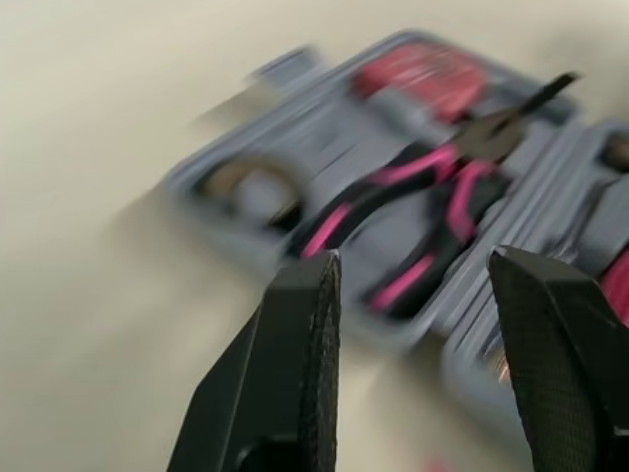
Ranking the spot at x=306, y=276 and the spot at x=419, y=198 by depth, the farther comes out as the spot at x=419, y=198.
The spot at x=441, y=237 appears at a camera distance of 21.5 centimetres.
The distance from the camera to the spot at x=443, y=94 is 28.2 centimetres.
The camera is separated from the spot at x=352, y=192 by 22.4 centimetres.
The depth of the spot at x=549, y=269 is 8.3 centimetres.
